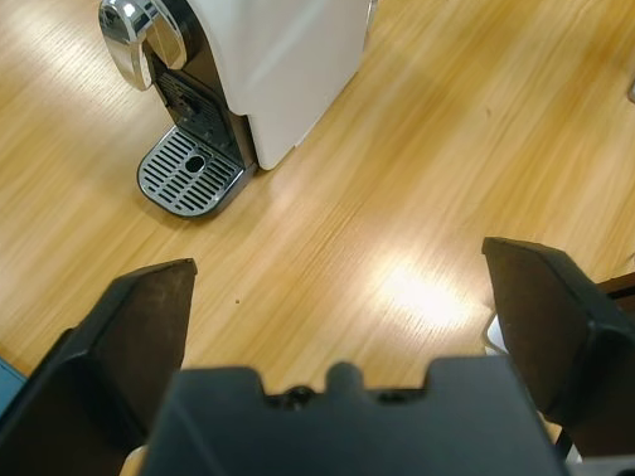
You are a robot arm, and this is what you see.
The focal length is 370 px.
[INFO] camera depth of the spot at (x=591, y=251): 39.0 centimetres
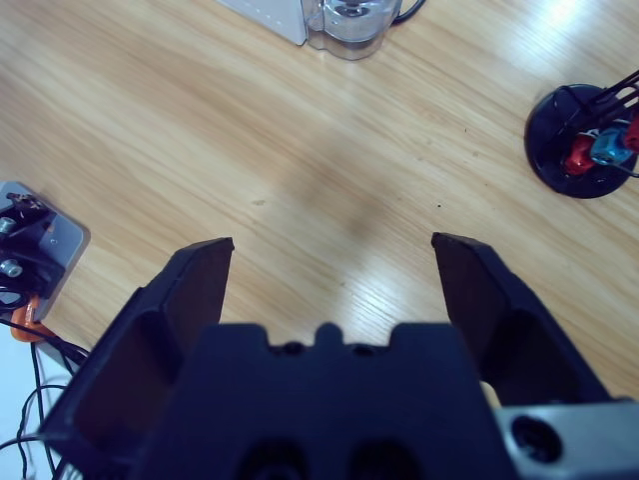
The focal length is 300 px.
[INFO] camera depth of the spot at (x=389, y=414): 4.3 centimetres
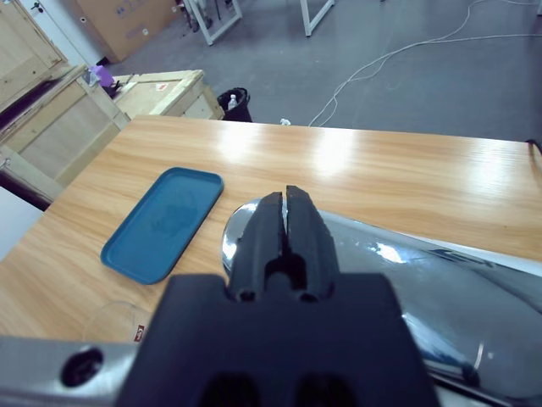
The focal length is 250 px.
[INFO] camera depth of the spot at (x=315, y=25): 250.8 centimetres
